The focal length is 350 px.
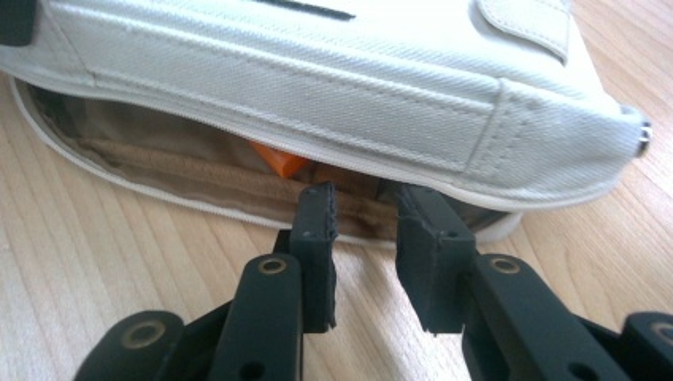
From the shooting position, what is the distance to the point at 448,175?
8.1 cm

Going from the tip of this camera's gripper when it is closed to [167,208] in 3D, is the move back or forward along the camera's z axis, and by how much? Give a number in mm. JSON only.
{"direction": "forward", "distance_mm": 24}

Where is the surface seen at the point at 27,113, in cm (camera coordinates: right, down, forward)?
(-11.0, -2.7, 12.2)

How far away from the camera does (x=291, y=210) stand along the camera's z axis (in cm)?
12.0

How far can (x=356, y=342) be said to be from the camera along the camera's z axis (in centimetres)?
11.9

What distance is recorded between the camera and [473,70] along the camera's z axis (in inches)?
2.74

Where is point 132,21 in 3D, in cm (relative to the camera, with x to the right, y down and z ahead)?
(-4.4, -3.7, 7.4)

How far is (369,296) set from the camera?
0.412 ft

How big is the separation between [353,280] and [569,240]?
0.292ft

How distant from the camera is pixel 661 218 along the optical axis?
14.4cm

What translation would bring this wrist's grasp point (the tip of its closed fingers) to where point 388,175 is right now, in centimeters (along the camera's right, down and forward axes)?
(0.4, -1.0, -3.0)

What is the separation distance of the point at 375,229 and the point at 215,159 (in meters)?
0.061

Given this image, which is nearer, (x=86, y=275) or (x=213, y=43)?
(x=213, y=43)

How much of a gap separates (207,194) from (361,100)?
0.273 feet

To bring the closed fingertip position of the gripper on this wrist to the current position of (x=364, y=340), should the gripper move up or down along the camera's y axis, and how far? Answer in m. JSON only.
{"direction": "down", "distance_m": 0.046}

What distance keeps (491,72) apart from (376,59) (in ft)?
0.076

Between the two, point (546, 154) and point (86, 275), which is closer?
point (546, 154)

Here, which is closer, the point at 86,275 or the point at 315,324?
the point at 315,324

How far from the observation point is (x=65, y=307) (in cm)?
11.9

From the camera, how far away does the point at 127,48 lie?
0.077 meters

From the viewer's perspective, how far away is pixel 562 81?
0.070 m

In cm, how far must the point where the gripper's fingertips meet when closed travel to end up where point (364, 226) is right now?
0.6

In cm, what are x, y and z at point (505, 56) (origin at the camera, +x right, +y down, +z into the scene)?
(3.4, -2.7, 6.9)

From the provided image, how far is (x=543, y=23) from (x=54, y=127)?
0.164m

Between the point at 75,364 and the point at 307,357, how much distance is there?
76 millimetres
